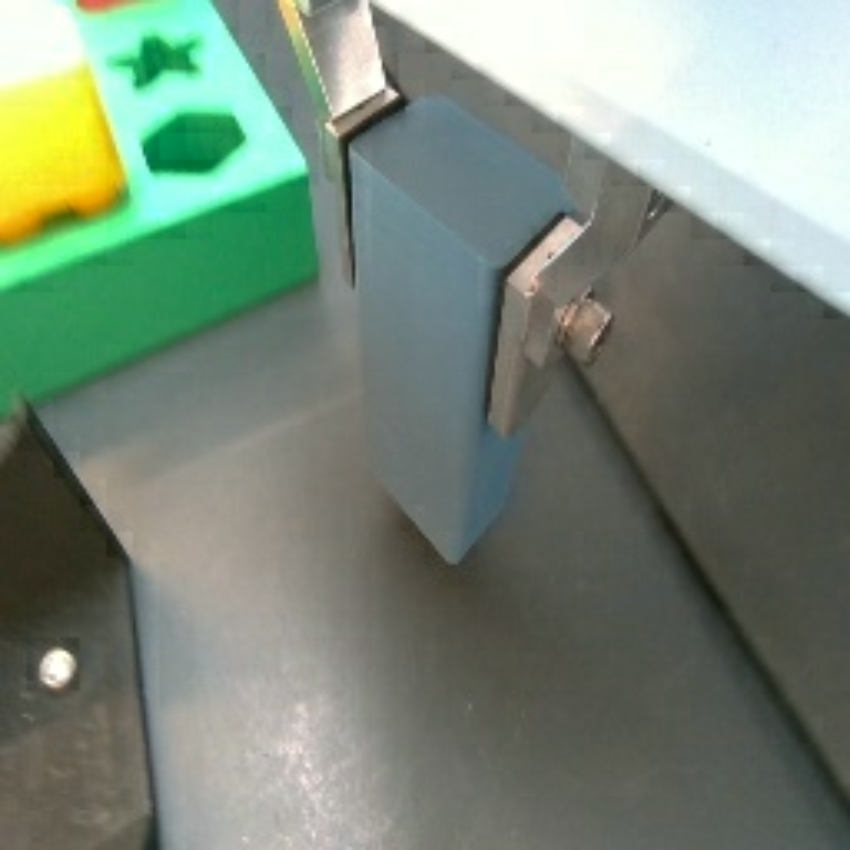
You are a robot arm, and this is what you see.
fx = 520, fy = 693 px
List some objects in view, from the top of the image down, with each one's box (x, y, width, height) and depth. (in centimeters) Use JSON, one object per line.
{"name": "green shape sorter box", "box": [0, 0, 319, 418], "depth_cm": 23.9}
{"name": "yellow plastic block", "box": [0, 0, 126, 242], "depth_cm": 20.1}

